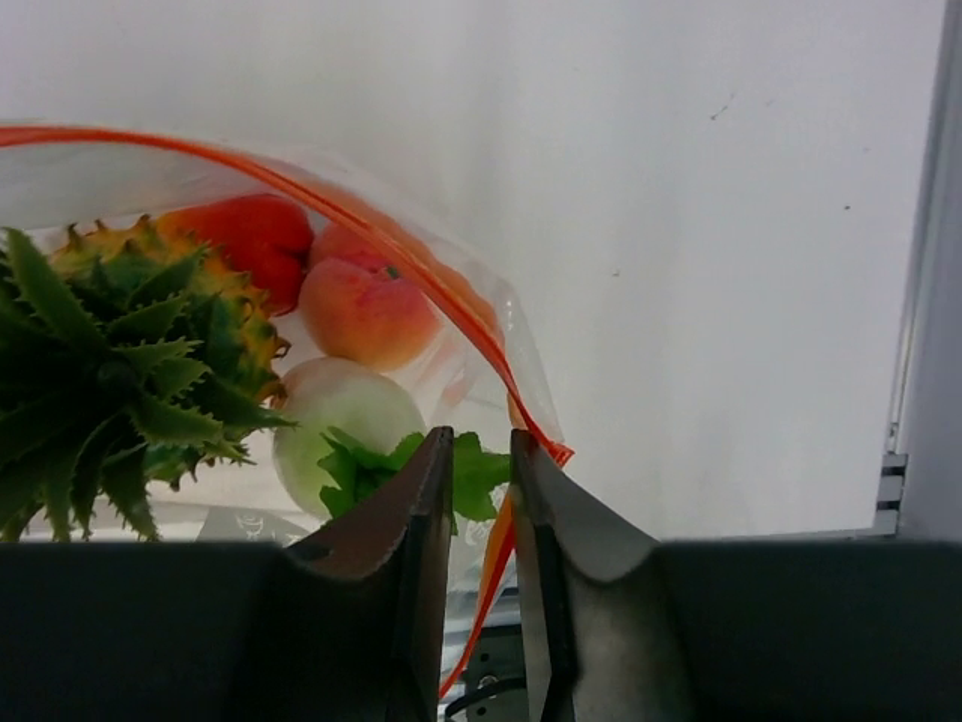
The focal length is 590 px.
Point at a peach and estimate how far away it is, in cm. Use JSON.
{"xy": [369, 316], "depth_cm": 25.2}
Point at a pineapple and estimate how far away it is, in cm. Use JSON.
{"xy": [139, 346], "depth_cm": 14.3}
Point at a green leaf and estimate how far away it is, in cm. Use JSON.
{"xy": [41, 286], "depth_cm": 12.8}
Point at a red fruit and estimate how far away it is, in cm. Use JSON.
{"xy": [262, 232], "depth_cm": 25.9}
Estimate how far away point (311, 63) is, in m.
0.323
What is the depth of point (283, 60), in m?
0.319
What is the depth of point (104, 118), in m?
0.304
